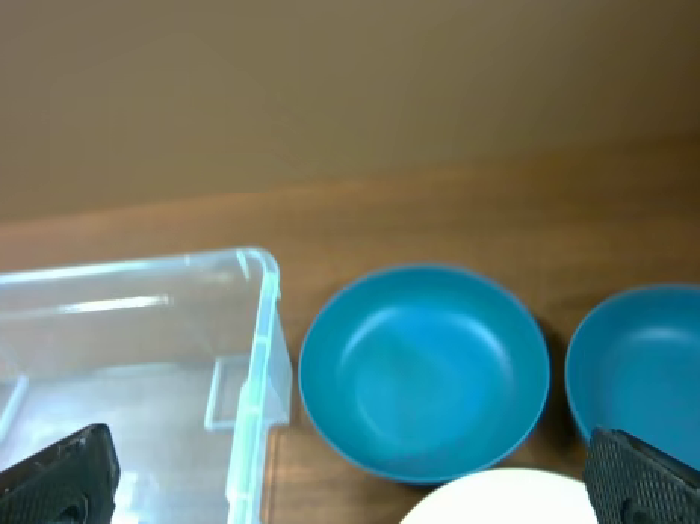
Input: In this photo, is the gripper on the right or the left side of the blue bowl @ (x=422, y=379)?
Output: left
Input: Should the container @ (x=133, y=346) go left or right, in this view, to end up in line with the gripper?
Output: right
